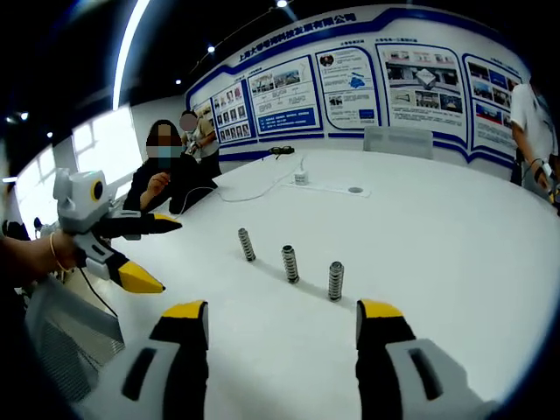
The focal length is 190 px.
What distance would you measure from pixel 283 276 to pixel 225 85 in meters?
3.701

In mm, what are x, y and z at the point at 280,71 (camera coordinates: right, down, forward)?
(-40, -2040, 1996)

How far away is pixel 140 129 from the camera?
3.072 metres

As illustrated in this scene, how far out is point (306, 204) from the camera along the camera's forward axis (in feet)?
1.461

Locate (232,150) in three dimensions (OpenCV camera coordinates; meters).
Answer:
(-1.047, -1.347, 3.518)

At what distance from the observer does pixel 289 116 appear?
7.722 ft

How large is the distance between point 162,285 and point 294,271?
0.529ft

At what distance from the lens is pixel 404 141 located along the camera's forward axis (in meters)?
0.786

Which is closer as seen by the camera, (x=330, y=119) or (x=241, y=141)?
(x=330, y=119)

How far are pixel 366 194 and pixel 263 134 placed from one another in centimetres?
274.1

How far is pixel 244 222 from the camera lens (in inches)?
16.30

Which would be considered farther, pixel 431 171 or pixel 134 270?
pixel 431 171

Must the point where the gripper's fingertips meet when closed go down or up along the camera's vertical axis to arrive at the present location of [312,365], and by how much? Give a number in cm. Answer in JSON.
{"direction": "down", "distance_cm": 8.4}

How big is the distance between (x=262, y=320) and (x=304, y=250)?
0.137 metres

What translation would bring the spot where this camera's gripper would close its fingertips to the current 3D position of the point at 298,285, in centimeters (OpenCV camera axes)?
(1.7, 3.1, 10.9)

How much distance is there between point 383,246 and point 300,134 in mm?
2456

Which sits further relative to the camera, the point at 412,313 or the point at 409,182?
the point at 409,182

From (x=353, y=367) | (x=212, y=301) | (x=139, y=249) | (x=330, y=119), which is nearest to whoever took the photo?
(x=353, y=367)

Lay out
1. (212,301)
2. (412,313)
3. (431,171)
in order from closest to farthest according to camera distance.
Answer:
(412,313) → (212,301) → (431,171)

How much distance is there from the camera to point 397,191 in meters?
0.433

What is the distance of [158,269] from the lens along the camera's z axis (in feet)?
0.978

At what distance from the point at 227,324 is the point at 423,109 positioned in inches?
87.77

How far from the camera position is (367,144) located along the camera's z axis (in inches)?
37.92

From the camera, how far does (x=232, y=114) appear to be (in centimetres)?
297.6

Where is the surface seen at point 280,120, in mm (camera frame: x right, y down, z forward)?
(-42, -1426, 2468)

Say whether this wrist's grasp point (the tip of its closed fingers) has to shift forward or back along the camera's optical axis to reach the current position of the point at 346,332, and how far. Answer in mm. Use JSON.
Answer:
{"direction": "forward", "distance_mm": 35}

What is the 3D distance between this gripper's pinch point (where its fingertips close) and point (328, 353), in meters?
0.089
